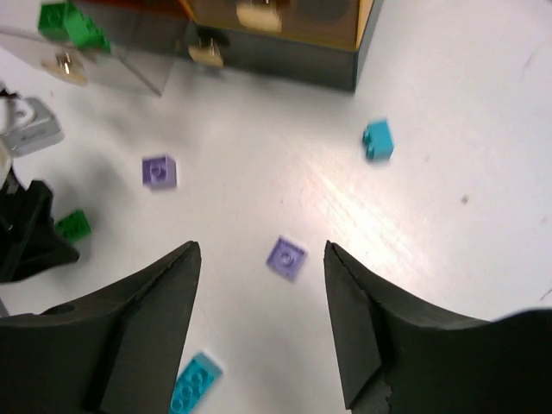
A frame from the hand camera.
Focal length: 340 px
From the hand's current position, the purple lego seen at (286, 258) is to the right.
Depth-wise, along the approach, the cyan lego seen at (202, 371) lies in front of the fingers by 0.3 inches.
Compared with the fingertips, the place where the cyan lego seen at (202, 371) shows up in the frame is lower.
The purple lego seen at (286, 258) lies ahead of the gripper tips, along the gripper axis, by 3.9 inches.
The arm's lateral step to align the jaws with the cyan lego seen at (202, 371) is 2.7 inches to the left.
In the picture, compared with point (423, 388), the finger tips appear higher.
